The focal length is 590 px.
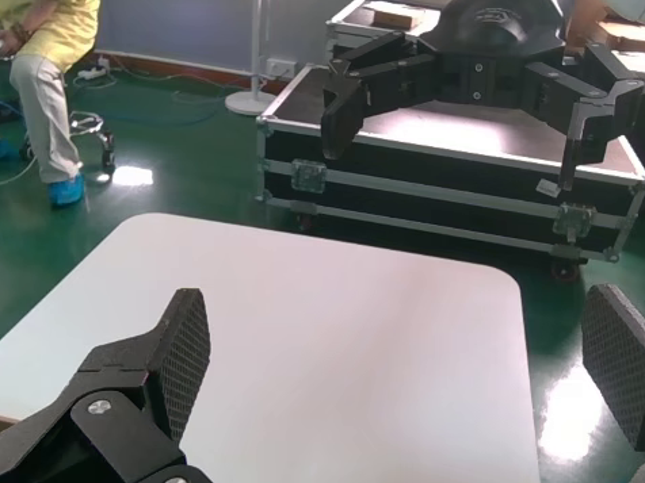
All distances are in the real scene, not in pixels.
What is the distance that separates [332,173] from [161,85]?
191.0cm

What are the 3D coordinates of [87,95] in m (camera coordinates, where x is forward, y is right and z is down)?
(3.449, -1.320, -0.821)

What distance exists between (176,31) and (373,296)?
132.25 inches

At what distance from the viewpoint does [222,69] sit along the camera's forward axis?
12.114 feet

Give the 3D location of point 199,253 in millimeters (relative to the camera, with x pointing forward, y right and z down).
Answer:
(798, -162, 17)

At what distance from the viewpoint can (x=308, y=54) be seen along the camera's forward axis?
347.0 centimetres

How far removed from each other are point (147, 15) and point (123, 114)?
0.784 metres

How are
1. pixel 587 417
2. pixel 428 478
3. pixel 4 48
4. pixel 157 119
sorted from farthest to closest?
pixel 157 119, pixel 4 48, pixel 587 417, pixel 428 478

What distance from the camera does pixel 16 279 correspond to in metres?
1.993

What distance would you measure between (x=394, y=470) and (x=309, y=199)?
171.4 centimetres

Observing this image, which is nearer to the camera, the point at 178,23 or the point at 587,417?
the point at 587,417

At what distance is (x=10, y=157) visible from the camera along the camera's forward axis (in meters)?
2.754

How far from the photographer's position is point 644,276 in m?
2.195

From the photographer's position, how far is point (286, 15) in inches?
133.05

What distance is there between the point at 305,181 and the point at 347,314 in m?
1.463

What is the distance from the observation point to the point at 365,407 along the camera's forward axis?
1.827ft

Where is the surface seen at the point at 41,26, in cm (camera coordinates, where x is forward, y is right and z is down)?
(224.1, -101.8, -78.1)

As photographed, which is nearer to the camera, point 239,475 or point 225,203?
point 239,475

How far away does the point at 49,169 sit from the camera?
2343 millimetres

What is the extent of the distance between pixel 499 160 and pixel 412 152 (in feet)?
0.949

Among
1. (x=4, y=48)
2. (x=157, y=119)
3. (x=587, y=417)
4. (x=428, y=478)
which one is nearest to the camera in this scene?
(x=428, y=478)

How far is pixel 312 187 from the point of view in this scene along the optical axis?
211.2cm
